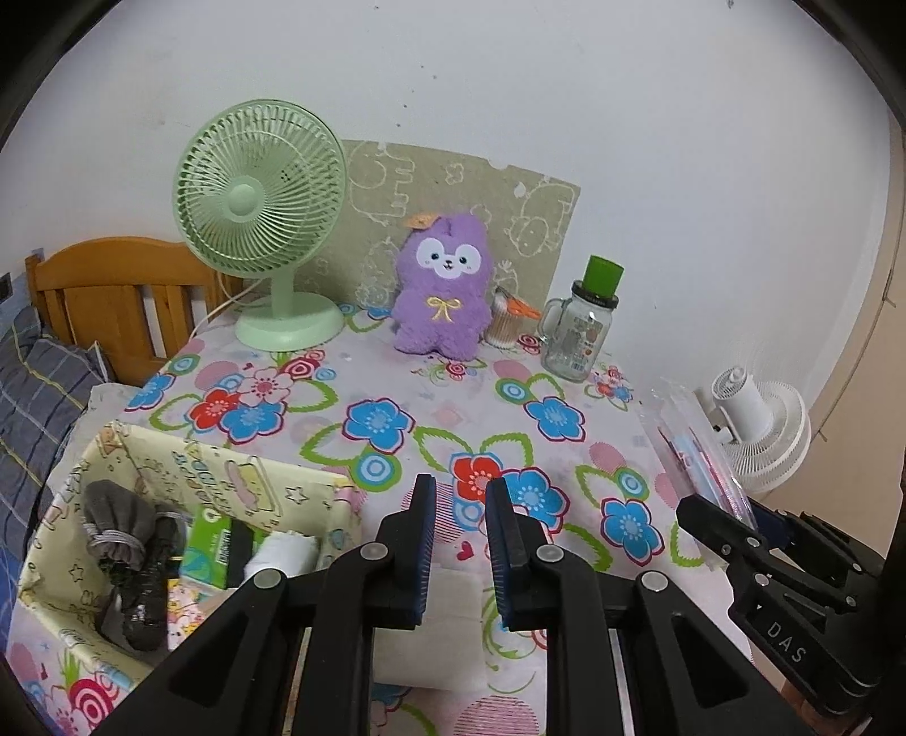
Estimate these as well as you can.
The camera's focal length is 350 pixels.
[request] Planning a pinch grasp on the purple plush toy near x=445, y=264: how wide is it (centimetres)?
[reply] Just about 12.2 centimetres.
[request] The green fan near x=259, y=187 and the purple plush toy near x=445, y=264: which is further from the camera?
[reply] I'd go with the purple plush toy.
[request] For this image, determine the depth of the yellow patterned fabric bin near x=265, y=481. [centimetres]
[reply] About 17.8 centimetres.
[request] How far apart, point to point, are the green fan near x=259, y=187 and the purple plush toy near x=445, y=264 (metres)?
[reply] 0.266 metres
